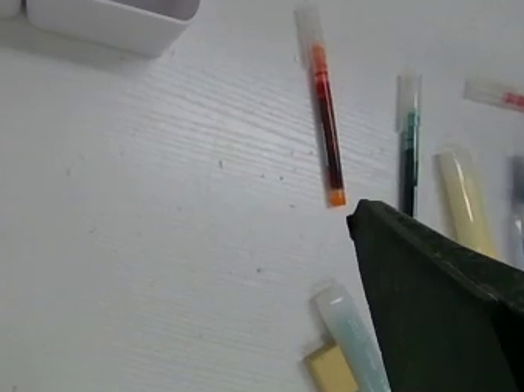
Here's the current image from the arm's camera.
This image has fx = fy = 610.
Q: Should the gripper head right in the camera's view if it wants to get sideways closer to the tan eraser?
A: yes
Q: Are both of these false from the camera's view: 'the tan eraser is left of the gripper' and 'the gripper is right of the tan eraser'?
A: yes
